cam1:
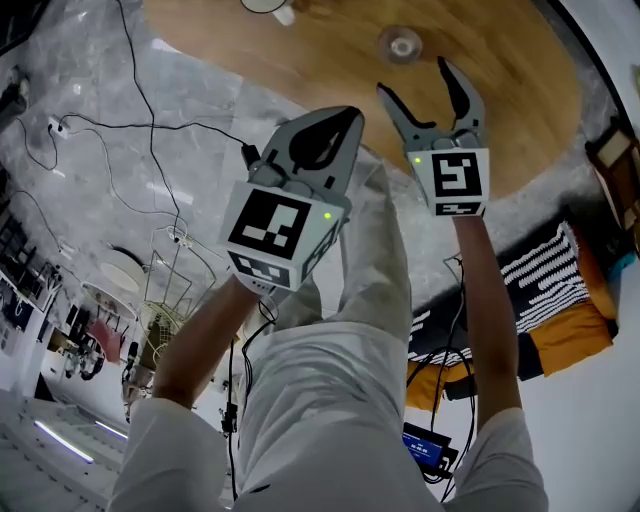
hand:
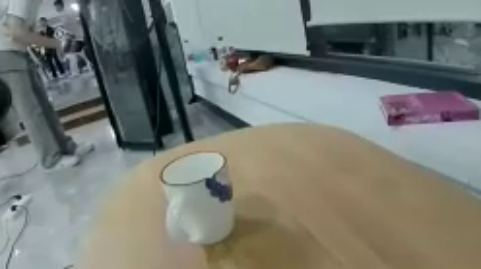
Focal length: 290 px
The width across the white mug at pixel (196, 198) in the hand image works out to 70mm.
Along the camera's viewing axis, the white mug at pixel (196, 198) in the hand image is 298mm out.
